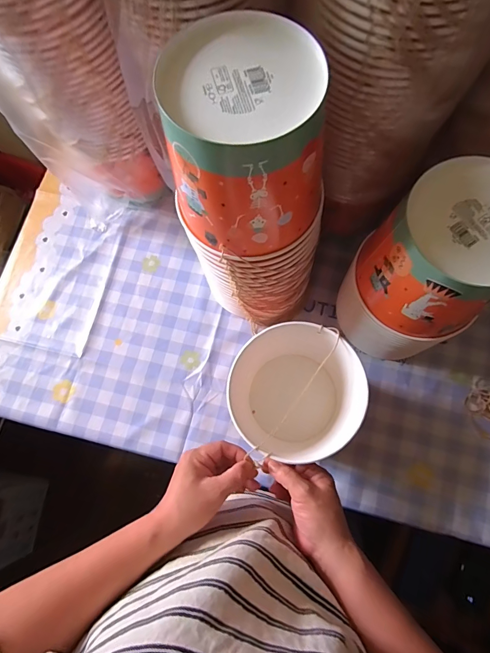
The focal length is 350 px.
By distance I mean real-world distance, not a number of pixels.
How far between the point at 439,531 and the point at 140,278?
1.990 feet

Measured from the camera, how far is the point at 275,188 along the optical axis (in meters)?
0.30

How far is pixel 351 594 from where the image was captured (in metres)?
0.33

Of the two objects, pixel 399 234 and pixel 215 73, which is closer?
pixel 215 73

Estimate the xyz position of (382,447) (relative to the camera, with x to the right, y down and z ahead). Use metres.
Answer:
(0.205, 0.181, 0.513)

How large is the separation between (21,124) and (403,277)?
531 mm

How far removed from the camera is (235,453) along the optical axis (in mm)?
404

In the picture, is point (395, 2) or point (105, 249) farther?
point (105, 249)

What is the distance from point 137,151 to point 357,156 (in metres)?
0.32

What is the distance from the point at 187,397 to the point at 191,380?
2.6 centimetres

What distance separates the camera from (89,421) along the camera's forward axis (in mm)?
558

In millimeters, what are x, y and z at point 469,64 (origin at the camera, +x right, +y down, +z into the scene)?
(186, -216, 294)

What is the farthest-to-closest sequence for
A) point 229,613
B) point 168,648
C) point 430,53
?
point 430,53, point 229,613, point 168,648

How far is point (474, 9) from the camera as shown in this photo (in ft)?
0.85

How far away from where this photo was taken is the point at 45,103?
432mm

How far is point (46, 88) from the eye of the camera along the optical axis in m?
0.41

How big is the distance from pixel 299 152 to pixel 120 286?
434mm

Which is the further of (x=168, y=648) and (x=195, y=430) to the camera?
(x=195, y=430)

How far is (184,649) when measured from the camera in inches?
8.03

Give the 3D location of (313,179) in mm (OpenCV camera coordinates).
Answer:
(63, -133, 323)

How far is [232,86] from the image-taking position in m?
0.29

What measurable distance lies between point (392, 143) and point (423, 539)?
0.79 meters

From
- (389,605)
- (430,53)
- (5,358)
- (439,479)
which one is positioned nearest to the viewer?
(430,53)
